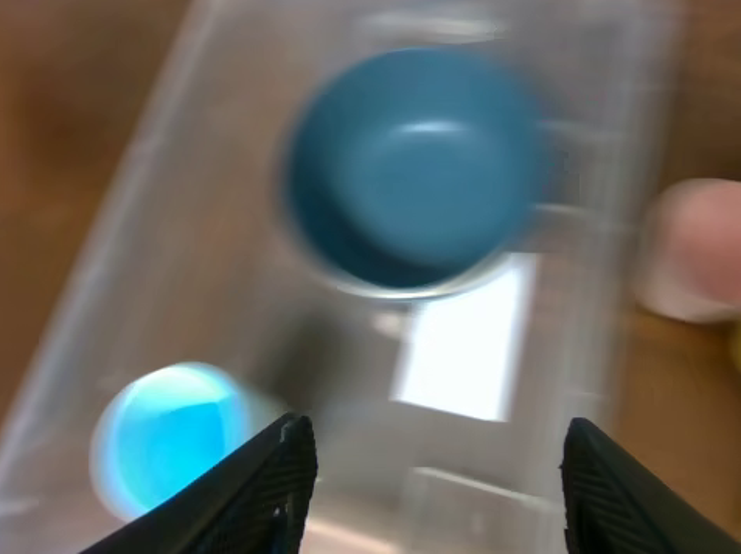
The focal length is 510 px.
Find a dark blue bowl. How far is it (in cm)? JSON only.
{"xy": [417, 168], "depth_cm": 38.1}
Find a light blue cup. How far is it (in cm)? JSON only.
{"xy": [182, 415], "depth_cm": 27.2}
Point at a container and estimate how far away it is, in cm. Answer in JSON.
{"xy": [193, 289], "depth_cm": 40.7}
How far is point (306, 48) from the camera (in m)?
0.47
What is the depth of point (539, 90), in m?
0.42
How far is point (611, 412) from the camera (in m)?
0.34
